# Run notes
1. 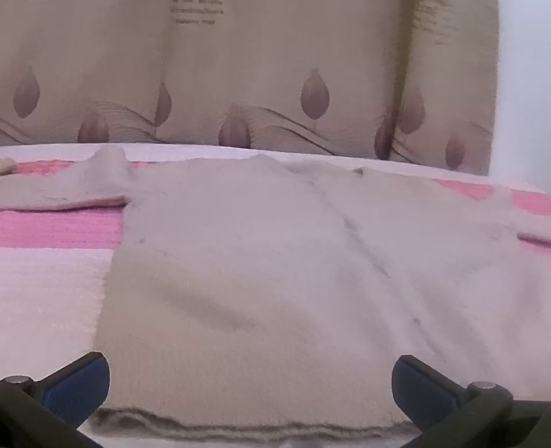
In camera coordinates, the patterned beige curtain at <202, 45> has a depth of 0.65 m.
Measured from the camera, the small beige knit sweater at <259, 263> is 0.35 m away.
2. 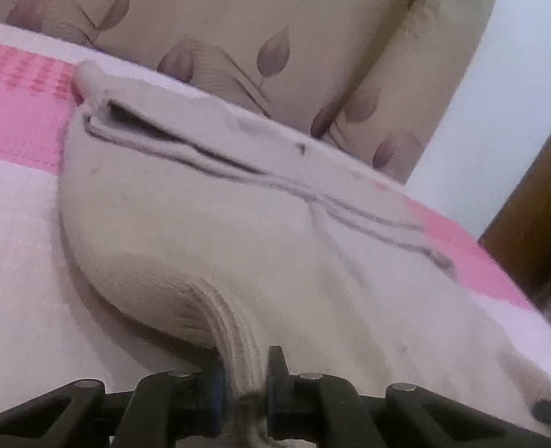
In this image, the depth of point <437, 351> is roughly 0.29 m.
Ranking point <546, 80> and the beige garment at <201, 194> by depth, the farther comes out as point <546, 80>.
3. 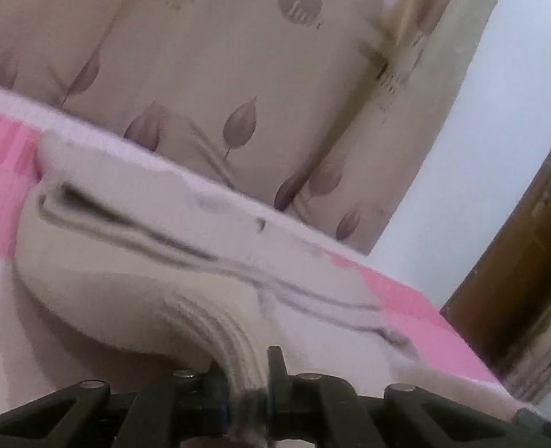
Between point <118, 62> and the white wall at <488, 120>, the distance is 0.76 m.
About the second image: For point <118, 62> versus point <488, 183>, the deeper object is point <488, 183>.
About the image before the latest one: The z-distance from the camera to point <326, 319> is 0.24 m.
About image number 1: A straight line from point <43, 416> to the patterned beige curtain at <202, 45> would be 0.67 m long.
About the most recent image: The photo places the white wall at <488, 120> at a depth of 0.86 m.
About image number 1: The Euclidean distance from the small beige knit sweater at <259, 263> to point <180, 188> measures 0.18 m.
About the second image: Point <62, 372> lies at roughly 0.13 m from the camera.
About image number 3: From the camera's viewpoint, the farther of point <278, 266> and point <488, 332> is point <488, 332>.
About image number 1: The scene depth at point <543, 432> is 0.07 m.
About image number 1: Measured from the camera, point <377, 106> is 0.76 m away.
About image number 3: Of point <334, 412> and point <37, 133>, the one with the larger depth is point <37, 133>.
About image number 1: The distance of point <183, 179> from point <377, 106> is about 0.42 m.
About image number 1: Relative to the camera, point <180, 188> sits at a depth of 0.49 m.
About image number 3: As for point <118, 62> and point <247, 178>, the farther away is point <247, 178>.
